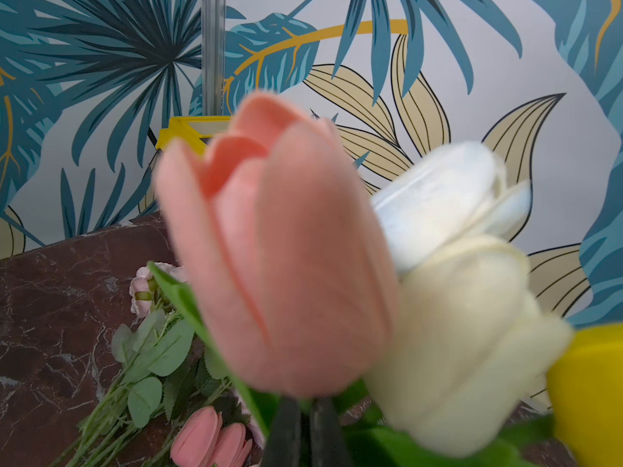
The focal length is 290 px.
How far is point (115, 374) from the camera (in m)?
0.336
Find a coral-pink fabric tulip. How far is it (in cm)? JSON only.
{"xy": [192, 449], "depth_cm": 23.7}
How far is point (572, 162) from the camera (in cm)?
33.5
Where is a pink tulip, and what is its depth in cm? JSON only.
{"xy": [233, 447], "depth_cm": 25.8}
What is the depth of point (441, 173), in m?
0.087
